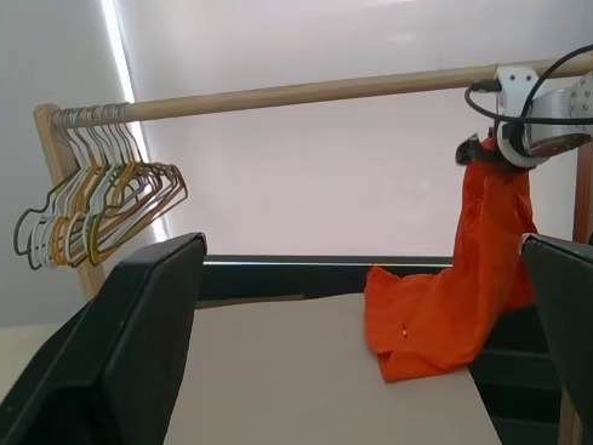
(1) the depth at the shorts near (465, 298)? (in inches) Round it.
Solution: 24
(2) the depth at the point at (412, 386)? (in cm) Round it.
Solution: 51
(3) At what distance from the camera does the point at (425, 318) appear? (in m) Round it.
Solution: 0.62
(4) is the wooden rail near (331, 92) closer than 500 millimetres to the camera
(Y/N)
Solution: N
